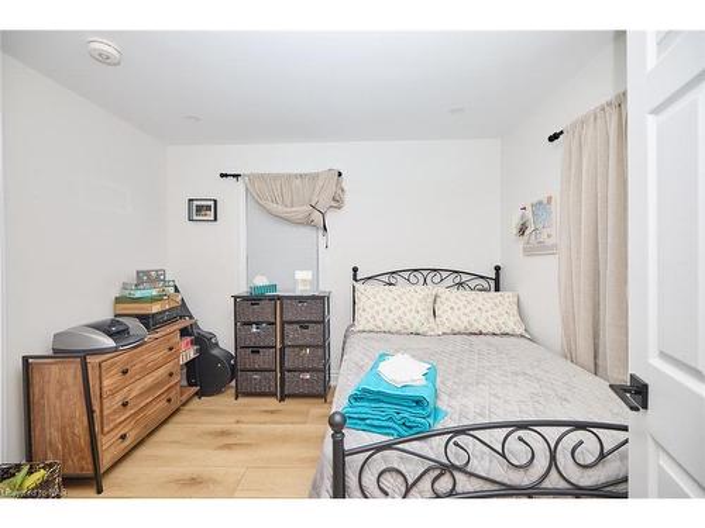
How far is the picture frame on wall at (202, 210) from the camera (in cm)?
336.3
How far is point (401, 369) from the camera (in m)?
1.51
